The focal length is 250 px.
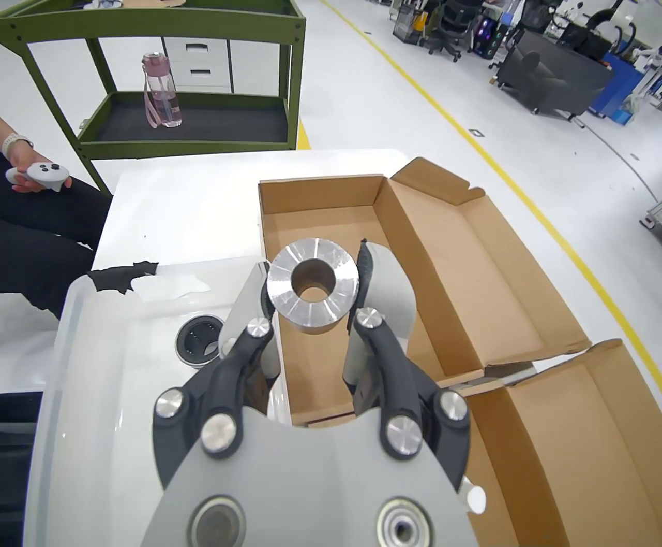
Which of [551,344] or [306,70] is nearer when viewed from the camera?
[551,344]

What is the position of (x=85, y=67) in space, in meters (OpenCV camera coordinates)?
(-1.923, -1.536, 1.756)

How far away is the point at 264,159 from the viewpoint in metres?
0.50

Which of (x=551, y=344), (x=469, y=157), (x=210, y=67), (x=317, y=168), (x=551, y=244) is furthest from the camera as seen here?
(x=469, y=157)

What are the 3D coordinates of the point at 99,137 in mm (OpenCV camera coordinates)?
(-703, -383, 720)

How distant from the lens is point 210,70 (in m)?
1.39

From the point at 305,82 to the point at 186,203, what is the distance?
6.650 feet

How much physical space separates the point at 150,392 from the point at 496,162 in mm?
2073

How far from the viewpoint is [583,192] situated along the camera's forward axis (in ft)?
5.12

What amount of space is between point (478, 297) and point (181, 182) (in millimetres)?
515

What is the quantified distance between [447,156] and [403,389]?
184.5cm

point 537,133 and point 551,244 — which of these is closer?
point 551,244

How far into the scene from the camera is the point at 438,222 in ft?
1.31

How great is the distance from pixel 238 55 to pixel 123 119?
3.052 feet

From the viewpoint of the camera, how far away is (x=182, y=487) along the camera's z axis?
1.83 inches

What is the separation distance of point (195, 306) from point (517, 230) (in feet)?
5.06

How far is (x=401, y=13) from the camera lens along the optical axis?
2883 millimetres

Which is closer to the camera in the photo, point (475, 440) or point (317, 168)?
point (475, 440)

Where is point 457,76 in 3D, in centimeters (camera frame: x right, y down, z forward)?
(135.9, -189.9, 243.8)

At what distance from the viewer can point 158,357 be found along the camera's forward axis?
0.29 m

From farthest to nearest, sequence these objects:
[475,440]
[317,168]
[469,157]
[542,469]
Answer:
[469,157] → [317,168] → [475,440] → [542,469]

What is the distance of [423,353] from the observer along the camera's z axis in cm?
31.7

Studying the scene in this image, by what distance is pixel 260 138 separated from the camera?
2.743 ft
